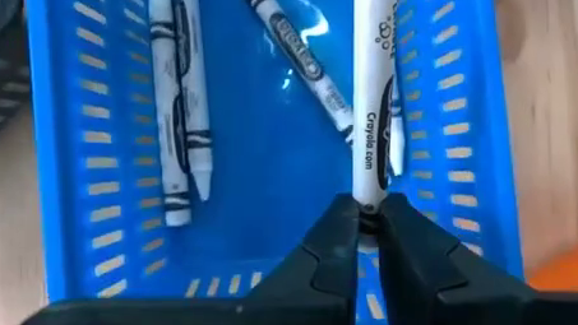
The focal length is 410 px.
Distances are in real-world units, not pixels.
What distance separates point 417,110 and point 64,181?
11.1cm

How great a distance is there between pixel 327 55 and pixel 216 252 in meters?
0.085

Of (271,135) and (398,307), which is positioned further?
(271,135)

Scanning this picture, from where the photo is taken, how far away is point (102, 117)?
0.120 meters

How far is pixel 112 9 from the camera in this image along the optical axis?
12.9cm

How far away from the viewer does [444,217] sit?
0.131 meters

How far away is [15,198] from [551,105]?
0.209 meters

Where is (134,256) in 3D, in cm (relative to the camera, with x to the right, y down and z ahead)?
(-4.6, 2.8, 12.9)

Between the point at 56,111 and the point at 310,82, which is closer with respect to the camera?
the point at 56,111

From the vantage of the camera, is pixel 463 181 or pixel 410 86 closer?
pixel 463 181

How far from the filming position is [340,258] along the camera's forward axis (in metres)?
0.070

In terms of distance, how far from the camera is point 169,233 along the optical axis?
0.152 m

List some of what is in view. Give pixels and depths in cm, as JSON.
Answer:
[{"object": "white-grey crayon", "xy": [370, 52], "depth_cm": 8.3}]

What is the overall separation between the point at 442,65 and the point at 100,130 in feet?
0.336

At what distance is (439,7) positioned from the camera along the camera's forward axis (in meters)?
0.123

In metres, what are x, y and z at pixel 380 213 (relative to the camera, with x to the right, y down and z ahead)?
(0.021, 0.011, 0.091)

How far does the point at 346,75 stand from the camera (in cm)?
15.7

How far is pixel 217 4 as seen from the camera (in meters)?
0.157
